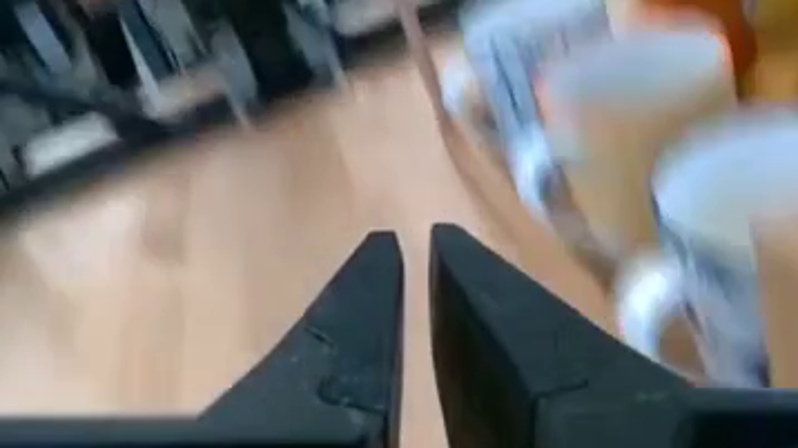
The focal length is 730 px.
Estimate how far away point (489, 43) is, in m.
0.431
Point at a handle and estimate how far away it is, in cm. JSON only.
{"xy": [654, 273], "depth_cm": 24.1}
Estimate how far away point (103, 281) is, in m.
0.589
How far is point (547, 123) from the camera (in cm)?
35.4
